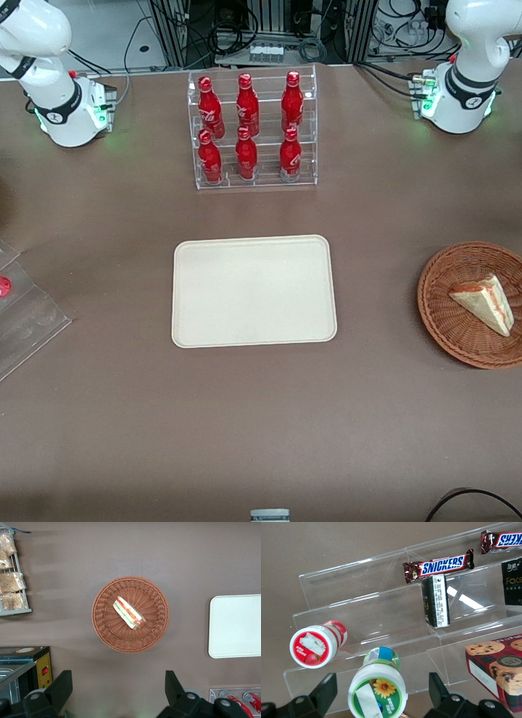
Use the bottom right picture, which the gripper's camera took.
(1) lateral delta fingertips to the green gum seen at (376, 693)
Give it in mm.
Solution: Left 5 millimetres
(2) At what distance from the camera does the green gum seen at (376, 693) appear, in mm?
Solution: 140 millimetres
(3) To aim straight at the green gum seen at (376, 693), how far up or down in the gripper's frame should the gripper travel, in mm?
Solution: Down 10 millimetres
